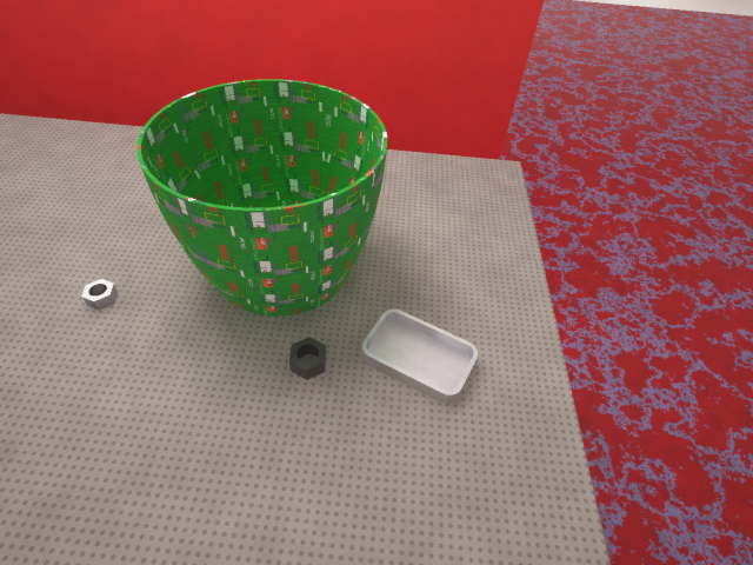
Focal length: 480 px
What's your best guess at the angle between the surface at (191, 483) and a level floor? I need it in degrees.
0
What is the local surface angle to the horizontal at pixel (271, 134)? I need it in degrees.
82
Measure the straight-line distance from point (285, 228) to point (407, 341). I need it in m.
0.21
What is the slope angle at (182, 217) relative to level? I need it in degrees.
87
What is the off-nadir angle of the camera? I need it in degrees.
43
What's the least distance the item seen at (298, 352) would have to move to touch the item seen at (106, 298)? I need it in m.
0.23
